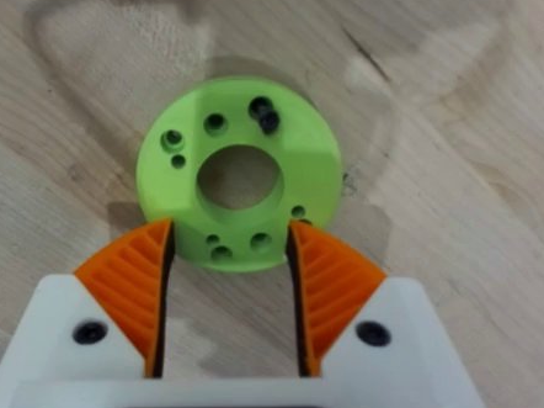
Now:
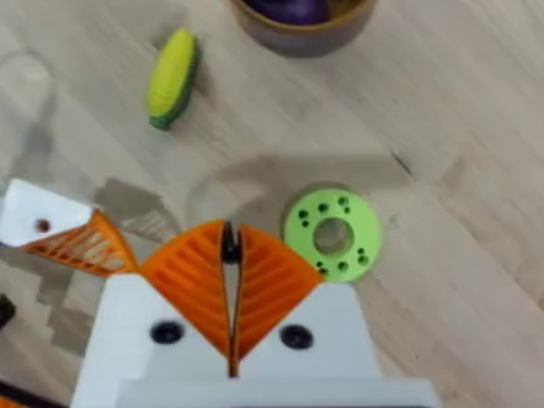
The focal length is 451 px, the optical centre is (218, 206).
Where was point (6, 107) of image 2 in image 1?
out of view
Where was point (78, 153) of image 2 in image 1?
out of view
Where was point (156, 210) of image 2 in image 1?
out of view
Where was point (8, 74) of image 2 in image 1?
out of view
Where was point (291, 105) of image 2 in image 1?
out of view
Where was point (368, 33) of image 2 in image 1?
out of view
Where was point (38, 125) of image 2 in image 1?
out of view
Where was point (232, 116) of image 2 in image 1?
out of view
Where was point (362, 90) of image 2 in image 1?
out of view
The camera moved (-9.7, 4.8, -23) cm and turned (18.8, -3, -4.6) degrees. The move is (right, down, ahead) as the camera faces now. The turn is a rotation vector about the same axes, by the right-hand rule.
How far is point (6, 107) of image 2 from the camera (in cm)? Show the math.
Match in image 1: out of view, so can't triangulate
Depth ≈ 44.5 cm
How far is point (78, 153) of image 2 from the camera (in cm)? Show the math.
Match in image 1: out of view, so can't triangulate
Depth ≈ 44.4 cm
